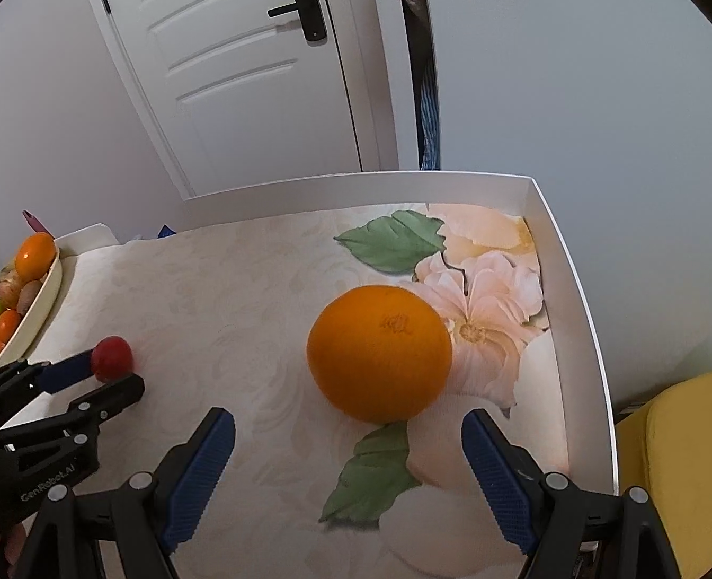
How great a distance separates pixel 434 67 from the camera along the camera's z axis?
199 millimetres

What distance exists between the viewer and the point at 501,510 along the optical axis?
6.8 centimetres

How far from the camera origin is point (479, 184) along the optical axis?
19.1 cm

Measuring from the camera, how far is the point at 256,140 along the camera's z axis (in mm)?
1070

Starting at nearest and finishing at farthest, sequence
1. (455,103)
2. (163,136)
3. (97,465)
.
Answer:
(97,465) → (455,103) → (163,136)

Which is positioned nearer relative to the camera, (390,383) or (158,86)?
(390,383)

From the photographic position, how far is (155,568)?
35 mm

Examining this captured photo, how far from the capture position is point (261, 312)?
18.7 centimetres

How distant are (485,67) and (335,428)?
0.856 feet

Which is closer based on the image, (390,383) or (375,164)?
(390,383)

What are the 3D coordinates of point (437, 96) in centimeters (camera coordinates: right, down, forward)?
(6.4, -15.4, 21.8)

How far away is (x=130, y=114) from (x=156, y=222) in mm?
485

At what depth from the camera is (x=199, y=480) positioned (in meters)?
0.072

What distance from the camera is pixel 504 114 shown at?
216 millimetres

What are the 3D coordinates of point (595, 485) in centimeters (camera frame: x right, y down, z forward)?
(8.7, 6.6, 7.6)

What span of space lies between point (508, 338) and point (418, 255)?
0.246ft

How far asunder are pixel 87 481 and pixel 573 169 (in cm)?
44.6

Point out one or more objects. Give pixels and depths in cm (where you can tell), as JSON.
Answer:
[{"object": "white door", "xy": [249, 71], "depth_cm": 85.8}, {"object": "yellow chair", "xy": [689, 468]}, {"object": "large orange", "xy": [379, 354], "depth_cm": 11.2}]
